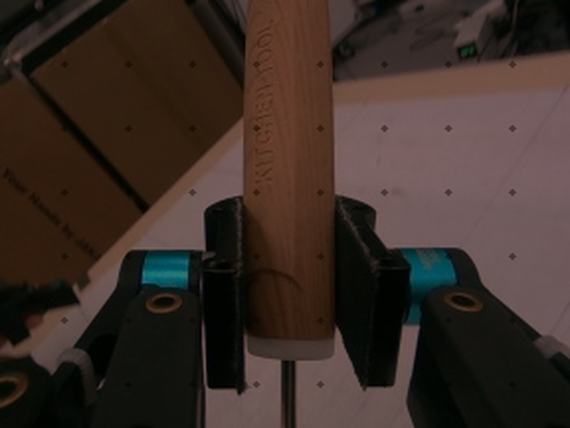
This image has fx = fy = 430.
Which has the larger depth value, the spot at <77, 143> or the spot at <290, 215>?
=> spot at <77, 143>
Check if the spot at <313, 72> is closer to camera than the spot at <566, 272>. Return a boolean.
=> True
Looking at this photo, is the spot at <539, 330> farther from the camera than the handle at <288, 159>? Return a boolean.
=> True
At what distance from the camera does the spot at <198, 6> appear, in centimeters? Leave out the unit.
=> 202.7
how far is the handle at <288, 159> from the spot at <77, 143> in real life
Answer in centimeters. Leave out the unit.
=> 194.4
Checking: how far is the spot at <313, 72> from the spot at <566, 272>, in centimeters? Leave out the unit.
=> 20.7
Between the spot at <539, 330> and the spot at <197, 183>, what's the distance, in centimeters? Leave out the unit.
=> 45.8
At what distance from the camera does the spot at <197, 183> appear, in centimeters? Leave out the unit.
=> 59.7
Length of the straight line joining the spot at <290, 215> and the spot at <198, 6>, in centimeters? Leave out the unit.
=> 220.8
